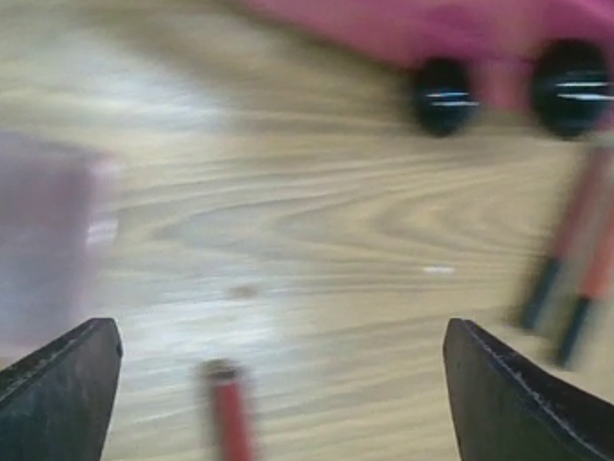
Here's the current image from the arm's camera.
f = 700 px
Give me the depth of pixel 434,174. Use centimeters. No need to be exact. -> Looks like 30 centimeters.
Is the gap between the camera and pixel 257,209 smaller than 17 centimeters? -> no
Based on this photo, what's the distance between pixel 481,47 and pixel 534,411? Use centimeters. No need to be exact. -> ~16 centimeters
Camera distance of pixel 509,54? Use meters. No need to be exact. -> Looks like 0.23 meters.
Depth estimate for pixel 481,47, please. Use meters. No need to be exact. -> Roughly 0.23 meters from the viewpoint.
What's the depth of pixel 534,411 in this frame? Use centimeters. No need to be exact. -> The depth is 9 centimeters.
